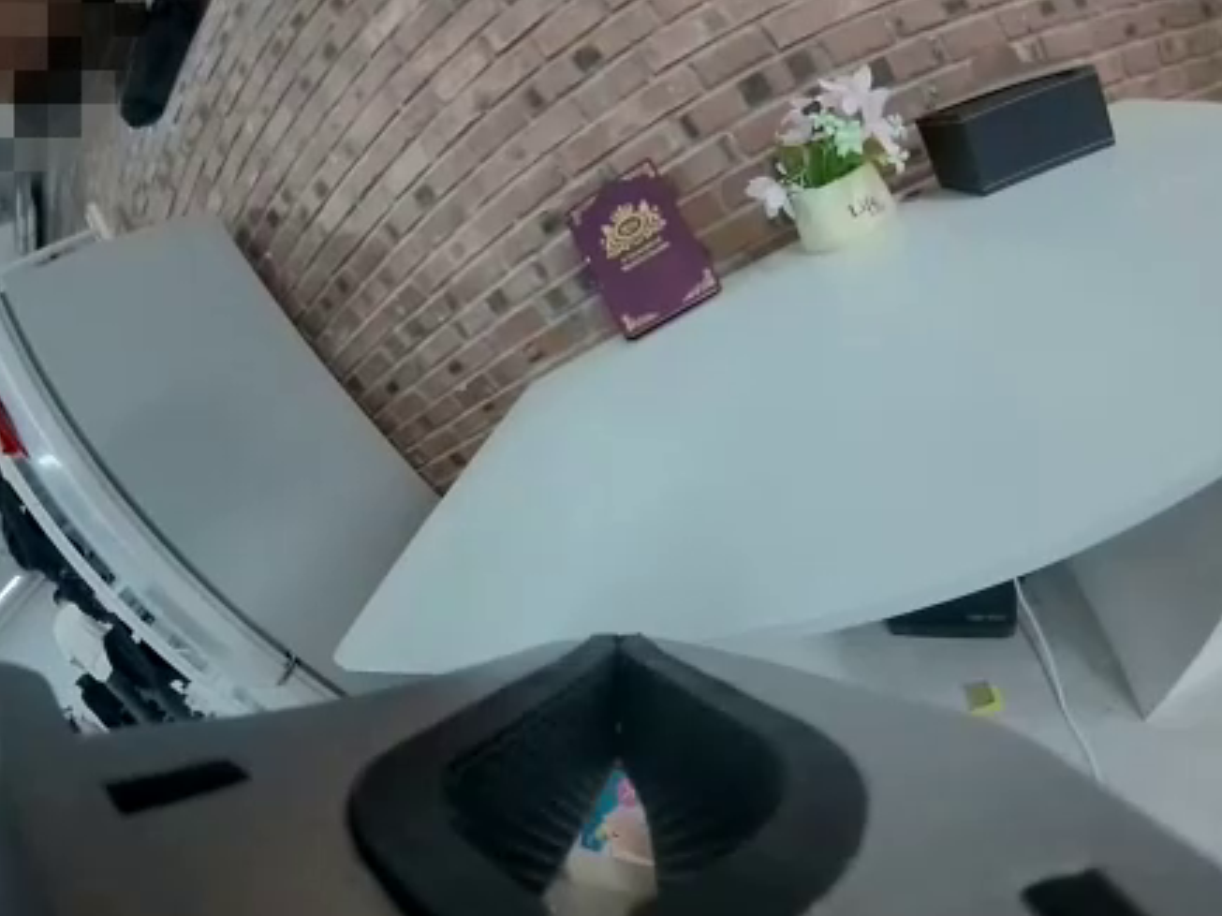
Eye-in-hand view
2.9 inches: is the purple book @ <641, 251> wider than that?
yes

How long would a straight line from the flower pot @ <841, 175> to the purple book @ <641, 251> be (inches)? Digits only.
10.9

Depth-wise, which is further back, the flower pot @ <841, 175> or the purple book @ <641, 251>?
purple book

